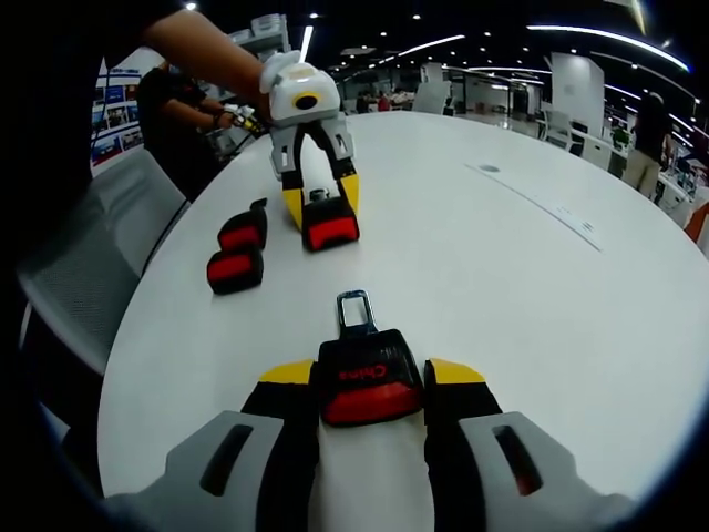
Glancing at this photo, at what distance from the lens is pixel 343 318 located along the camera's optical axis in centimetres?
15.5

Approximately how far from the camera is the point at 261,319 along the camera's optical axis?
0.538 ft

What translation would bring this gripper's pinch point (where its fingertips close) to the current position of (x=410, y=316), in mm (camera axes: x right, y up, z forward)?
(29, 24, 28)

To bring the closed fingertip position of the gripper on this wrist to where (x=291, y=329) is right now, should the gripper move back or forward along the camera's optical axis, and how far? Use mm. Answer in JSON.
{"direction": "forward", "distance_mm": 30}

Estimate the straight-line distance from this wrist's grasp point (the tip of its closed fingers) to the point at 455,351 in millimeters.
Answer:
54

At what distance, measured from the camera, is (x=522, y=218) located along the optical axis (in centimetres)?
23.6

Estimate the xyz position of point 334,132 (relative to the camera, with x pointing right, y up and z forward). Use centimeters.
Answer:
(-3.2, 15.0, 24.1)

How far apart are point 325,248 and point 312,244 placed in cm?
1.5

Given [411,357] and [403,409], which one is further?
[411,357]

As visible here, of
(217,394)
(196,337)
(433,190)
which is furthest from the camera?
(433,190)

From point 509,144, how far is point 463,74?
6289 millimetres

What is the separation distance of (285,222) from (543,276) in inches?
11.58

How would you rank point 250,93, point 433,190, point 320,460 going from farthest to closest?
point 433,190 → point 250,93 → point 320,460

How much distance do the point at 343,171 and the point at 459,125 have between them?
82.0 cm

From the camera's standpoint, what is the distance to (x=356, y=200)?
0.26m

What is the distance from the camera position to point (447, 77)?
4.46 meters

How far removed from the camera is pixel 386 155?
1.585ft

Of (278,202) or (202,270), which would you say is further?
(278,202)

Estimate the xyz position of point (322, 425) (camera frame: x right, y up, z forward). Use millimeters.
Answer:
(-21, -87, 101)

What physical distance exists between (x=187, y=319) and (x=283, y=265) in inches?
4.33

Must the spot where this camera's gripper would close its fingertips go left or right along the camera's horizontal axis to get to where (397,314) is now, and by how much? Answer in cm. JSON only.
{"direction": "right", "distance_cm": 2.0}

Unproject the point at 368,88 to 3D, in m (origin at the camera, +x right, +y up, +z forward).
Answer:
(0.178, 4.557, 4.932)

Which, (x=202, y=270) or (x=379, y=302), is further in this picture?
(x=202, y=270)

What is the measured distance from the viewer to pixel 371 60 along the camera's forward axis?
15.048 ft

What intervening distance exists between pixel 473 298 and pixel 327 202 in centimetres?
17.4

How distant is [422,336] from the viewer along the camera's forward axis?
0.14 metres

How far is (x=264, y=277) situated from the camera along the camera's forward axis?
20.4 cm
